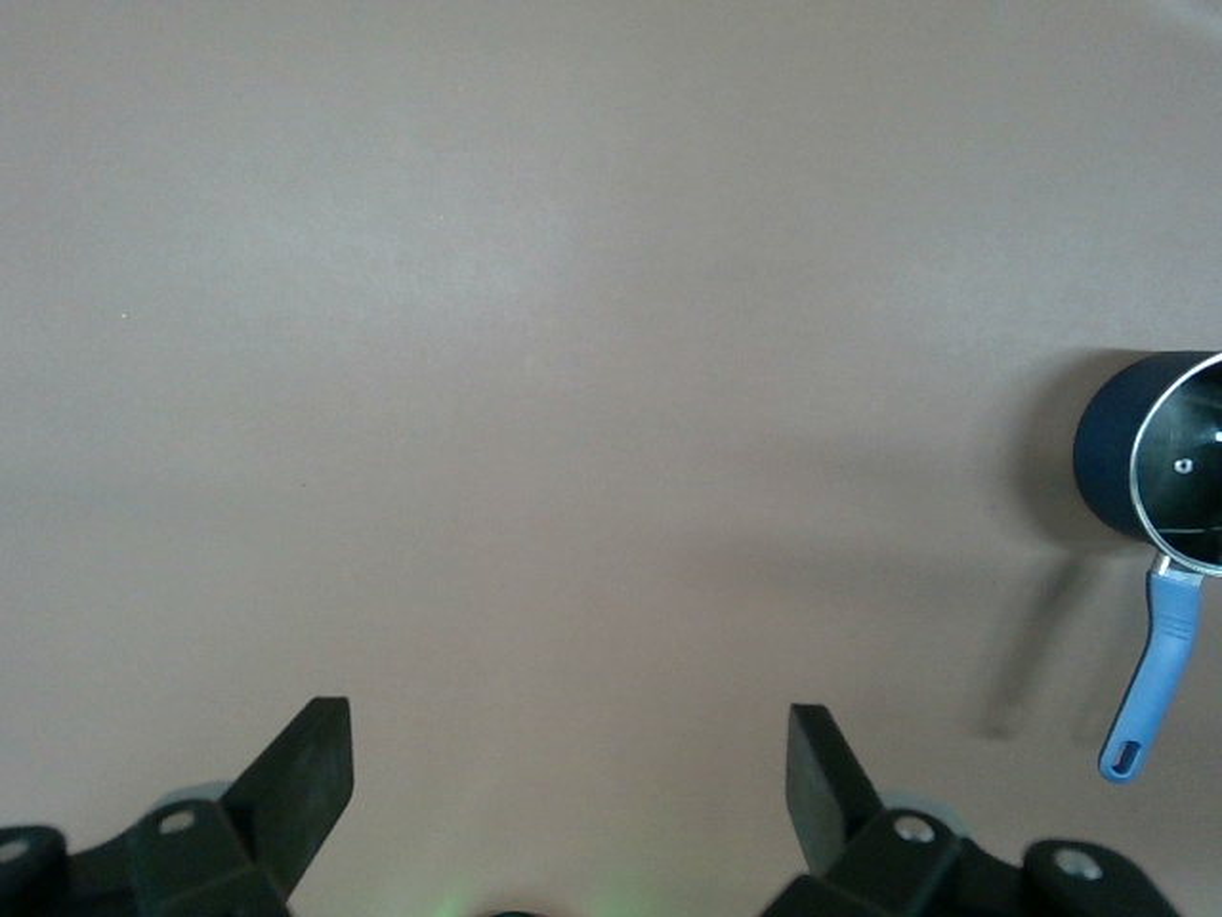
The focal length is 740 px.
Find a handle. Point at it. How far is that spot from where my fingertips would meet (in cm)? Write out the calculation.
Where the fingertips would meet: at (570, 746), depth ≈ 16.4 cm
Handle: at (1173, 587), depth ≈ 55.4 cm
Ahead = object depth - fingertip depth = 55.4 - 16.4 = 39.0 cm
Right of the fingertips ≈ 43.1 cm
Down from the fingertips ≈ 2.9 cm
Straight-line distance = √(ahead² + right² + down²) = √(39.0² + 43.1² + 2.9²) = 58.2 cm
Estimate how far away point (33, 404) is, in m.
0.639
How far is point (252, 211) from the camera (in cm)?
60.8
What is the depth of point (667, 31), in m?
0.577
